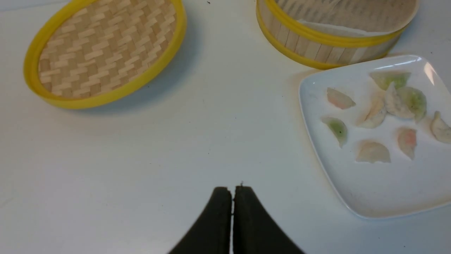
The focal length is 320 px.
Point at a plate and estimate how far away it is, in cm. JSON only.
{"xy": [400, 188], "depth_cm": 44.4}
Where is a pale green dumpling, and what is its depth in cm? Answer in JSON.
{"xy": [382, 78], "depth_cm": 51.4}
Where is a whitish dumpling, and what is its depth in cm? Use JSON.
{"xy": [339, 99], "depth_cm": 49.5}
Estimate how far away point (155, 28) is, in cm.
50.1
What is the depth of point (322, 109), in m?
0.495
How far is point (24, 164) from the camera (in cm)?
45.1
